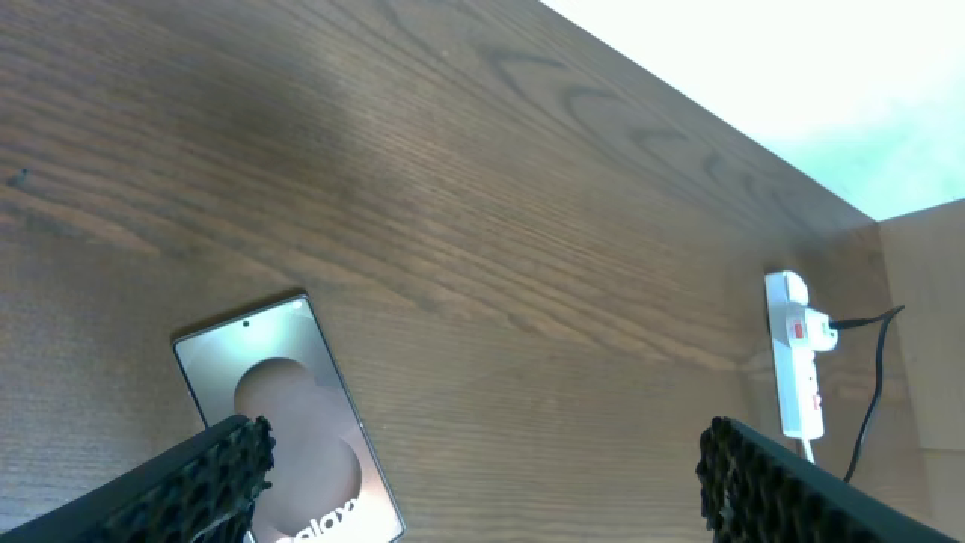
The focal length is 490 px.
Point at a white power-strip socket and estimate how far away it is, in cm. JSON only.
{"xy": [802, 334], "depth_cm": 57.3}
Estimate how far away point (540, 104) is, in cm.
47.3
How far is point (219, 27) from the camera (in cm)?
31.7
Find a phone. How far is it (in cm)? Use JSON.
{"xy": [257, 361], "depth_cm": 27.8}
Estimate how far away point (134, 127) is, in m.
0.28
